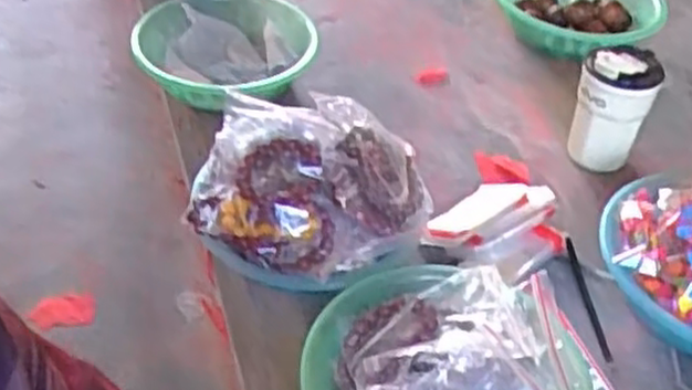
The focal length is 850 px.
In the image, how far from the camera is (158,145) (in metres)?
1.387

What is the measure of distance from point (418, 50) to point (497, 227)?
1.275ft

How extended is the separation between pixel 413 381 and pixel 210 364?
469 millimetres

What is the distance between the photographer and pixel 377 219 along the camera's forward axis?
82.8 cm

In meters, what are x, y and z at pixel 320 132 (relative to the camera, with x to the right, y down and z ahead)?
(-0.027, -0.065, 0.870)

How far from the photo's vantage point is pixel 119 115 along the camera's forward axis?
54.93 inches

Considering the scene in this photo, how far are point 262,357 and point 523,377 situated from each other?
0.246m

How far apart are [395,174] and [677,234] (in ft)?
0.884

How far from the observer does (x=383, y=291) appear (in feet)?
2.579

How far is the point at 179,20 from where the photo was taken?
3.966 ft

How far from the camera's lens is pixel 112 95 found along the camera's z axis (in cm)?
143.1

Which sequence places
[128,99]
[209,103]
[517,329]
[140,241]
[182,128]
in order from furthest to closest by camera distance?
[128,99]
[182,128]
[140,241]
[209,103]
[517,329]

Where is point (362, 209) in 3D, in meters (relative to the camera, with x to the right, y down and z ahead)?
(0.015, 0.014, 0.825)

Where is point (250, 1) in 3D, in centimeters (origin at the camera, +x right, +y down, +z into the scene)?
(-14.1, -28.6, 124.3)

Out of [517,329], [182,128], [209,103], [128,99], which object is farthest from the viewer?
[128,99]

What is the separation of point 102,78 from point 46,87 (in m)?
0.097

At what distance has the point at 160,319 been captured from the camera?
3.716ft

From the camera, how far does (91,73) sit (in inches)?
59.36

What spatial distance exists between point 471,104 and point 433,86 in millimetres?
65

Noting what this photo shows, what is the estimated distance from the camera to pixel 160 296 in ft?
3.741

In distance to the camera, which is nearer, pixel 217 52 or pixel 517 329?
pixel 517 329

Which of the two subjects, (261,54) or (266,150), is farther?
(261,54)

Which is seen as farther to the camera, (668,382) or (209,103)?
(209,103)
